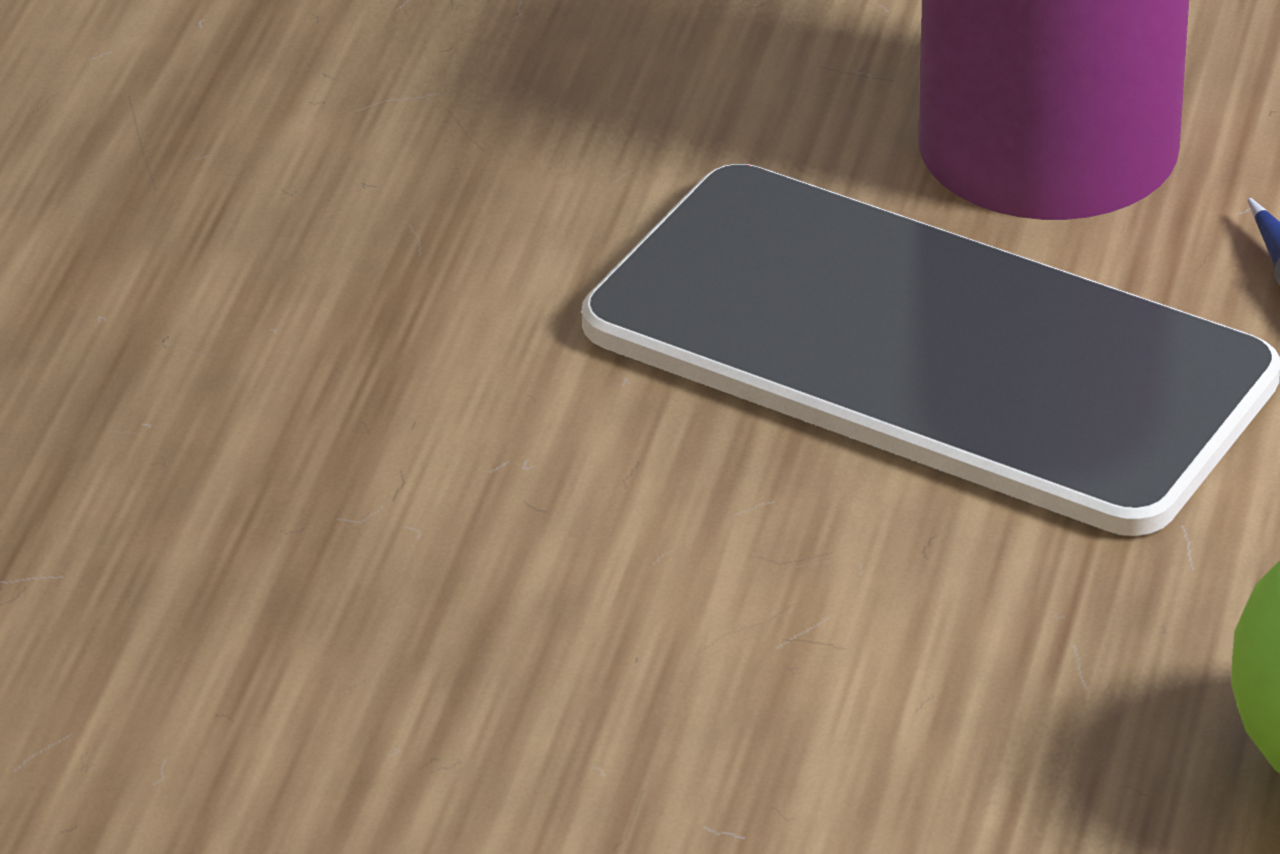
[INFO] depth excess of point (290, 42) over point (601, 735): 0.2 m
[INFO] the phone at (935, 347) z-depth: 1.2 m
[INFO] point (981, 10) camera depth: 1.2 m
[INFO] viewer distance to point (1086, 17): 1.2 m
[INFO] lens-to-point (1070, 130) distance: 1.2 m
[INFO] sensor-to-point (807, 682) distance: 1.1 m
[INFO] camera-to-point (300, 614) distance: 1.1 m
[INFO] range point (300, 614) to point (981, 10): 0.2 m
